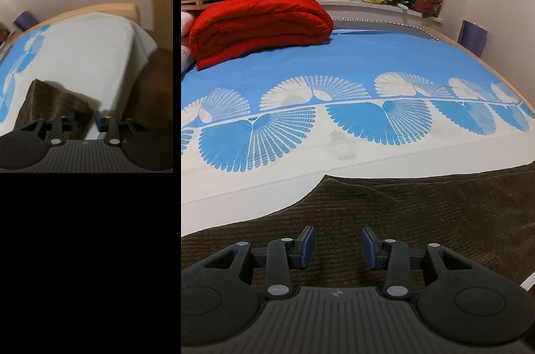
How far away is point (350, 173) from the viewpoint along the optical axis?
1.137 ft

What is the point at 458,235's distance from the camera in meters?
0.27

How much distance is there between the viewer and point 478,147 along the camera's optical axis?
453 mm

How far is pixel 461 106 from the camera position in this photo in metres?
0.55

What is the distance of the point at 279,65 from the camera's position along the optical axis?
0.56 m

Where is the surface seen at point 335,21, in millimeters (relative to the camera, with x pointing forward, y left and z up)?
(959, 109, 937)

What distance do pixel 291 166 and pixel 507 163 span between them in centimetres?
53.9

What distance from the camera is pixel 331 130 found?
403 mm

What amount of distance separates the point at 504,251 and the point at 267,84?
0.67m

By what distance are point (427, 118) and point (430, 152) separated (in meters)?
0.12

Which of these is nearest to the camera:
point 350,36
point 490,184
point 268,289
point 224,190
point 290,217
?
point 268,289

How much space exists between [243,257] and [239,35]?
2.627 ft

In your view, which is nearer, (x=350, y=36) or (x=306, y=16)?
(x=306, y=16)

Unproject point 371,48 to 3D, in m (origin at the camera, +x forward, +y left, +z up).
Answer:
(0.720, -0.068, 0.528)

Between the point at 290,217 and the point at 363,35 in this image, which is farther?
the point at 363,35

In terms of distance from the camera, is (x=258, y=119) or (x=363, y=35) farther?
(x=363, y=35)

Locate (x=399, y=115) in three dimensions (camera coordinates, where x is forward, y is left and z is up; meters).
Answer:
(0.465, -0.100, 0.146)

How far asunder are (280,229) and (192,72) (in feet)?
2.58

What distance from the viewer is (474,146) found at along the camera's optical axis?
0.45m

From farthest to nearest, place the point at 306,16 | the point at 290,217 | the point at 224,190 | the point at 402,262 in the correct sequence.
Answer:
the point at 306,16 → the point at 224,190 → the point at 290,217 → the point at 402,262

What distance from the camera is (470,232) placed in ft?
0.92

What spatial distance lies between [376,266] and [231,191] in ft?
0.97

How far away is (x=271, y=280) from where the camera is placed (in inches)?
2.44
